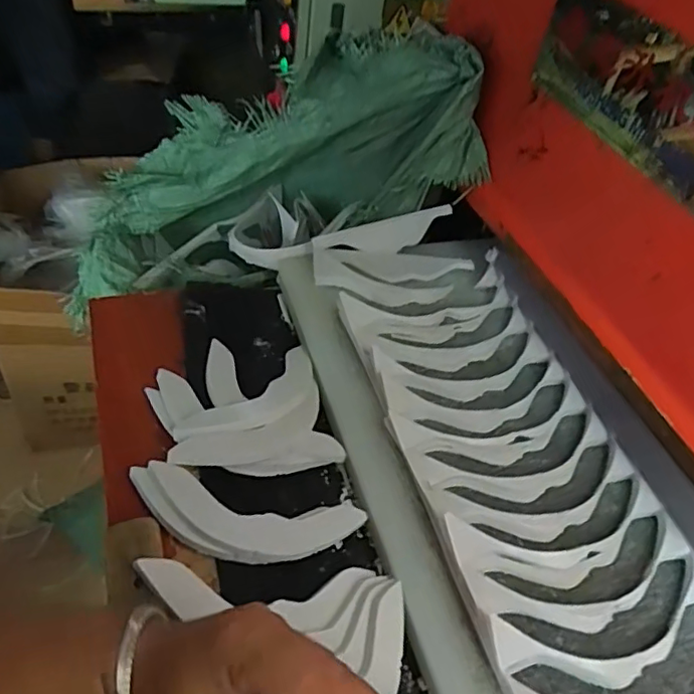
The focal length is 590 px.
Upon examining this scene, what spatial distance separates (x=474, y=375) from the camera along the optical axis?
2.093 feet

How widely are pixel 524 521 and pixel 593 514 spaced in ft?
0.238

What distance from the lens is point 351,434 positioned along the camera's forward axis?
1.983ft

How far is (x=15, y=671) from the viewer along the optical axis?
31.3 cm

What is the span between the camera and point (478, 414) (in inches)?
23.70

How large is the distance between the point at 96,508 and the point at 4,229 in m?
0.669

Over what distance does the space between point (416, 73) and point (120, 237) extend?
405 millimetres

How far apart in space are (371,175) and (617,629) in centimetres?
64.2

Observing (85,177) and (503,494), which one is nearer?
(503,494)

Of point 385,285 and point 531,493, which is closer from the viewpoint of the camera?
point 531,493

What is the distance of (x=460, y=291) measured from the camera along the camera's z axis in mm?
730

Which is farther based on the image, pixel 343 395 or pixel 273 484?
pixel 343 395

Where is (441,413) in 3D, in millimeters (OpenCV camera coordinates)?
(94, 67, 592)

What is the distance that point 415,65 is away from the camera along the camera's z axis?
671 mm

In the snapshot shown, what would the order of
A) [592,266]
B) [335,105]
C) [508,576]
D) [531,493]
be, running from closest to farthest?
[508,576], [531,493], [592,266], [335,105]

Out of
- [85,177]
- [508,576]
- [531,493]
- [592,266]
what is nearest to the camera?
[508,576]

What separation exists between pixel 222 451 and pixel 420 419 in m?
0.191

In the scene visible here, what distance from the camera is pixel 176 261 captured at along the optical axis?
29.35 inches

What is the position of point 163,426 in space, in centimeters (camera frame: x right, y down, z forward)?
(-16.9, 7.4, 54.7)

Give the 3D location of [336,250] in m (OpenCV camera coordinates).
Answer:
(-0.013, -0.118, 0.731)

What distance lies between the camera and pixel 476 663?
44.6 cm

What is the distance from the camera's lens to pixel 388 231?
2.499 feet

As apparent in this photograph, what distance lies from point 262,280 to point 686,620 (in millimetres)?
568
